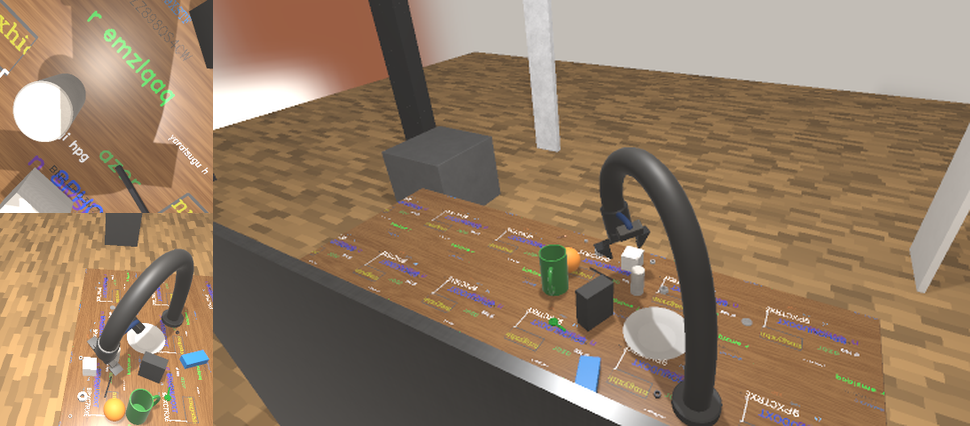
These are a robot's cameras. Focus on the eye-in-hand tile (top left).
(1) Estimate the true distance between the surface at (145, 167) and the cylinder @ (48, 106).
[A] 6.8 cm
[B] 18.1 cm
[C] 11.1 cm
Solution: [C] 11.1 cm
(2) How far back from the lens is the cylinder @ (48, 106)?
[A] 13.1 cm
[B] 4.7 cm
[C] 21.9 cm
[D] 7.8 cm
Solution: [A] 13.1 cm
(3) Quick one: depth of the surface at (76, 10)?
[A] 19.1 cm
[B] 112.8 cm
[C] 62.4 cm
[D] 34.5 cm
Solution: [A] 19.1 cm
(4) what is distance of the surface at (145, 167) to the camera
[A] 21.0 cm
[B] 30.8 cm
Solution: [A] 21.0 cm
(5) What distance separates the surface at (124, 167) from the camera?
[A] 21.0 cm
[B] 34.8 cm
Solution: [A] 21.0 cm
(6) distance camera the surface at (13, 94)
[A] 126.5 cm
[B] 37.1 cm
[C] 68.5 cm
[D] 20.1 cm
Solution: [D] 20.1 cm
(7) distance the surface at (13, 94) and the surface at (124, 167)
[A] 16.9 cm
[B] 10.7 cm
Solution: [B] 10.7 cm
